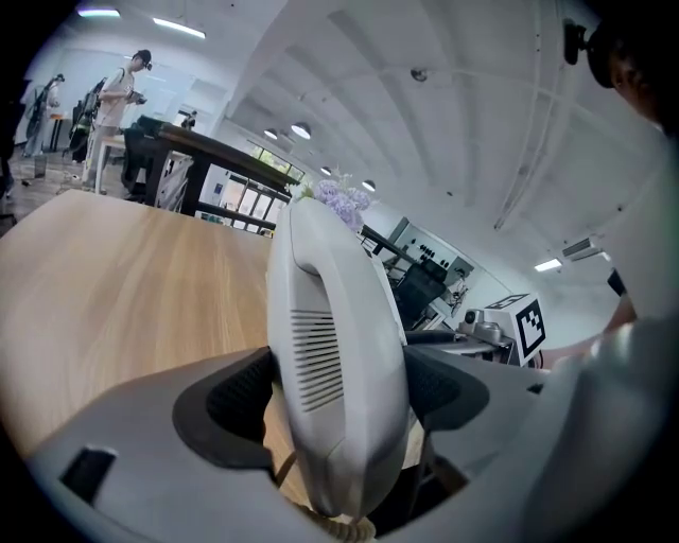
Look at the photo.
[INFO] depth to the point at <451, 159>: 2.832 meters.
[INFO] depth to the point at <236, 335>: 0.237 meters.
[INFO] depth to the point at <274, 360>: 0.096 meters.
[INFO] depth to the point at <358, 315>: 0.080 meters.
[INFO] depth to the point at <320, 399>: 0.085 meters.
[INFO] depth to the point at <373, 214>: 6.065 meters.
